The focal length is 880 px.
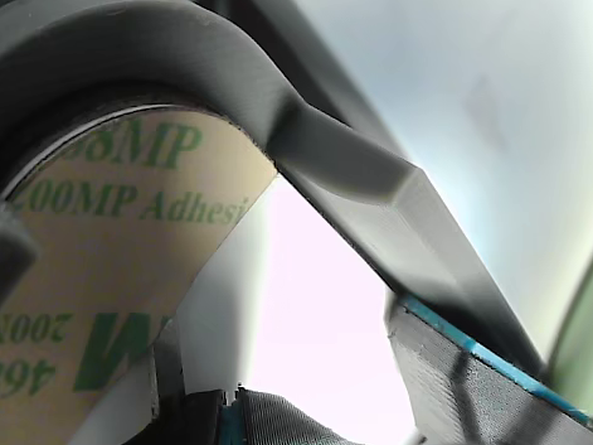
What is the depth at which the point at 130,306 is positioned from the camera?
104 mm

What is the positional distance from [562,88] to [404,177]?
29.1 cm

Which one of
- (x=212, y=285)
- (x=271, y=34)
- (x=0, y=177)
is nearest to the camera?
(x=0, y=177)

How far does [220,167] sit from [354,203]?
0.019m

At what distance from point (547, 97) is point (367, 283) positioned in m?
0.255

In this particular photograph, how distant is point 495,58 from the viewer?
0.326 meters

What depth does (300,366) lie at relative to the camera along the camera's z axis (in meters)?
0.139

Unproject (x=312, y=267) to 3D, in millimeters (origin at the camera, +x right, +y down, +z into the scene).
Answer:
(2, 7, 129)

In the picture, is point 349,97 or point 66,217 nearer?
point 66,217

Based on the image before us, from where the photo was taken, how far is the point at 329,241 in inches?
5.04

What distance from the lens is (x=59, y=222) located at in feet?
0.296

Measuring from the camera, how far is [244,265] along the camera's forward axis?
4.62 inches

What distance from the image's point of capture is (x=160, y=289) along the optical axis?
0.107 metres

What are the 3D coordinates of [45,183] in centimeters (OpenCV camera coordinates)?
(-2.6, -0.4, 8.6)

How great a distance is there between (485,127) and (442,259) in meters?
0.233

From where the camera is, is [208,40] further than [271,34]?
No

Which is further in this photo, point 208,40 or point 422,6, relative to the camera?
point 422,6

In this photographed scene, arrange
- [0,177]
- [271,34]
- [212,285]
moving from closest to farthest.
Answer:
[0,177] → [212,285] → [271,34]

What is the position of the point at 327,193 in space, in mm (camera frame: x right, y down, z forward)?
(4, -4, 115)

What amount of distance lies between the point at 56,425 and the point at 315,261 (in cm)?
4.6

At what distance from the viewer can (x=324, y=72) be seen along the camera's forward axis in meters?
0.275

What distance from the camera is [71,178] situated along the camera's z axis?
0.290 feet
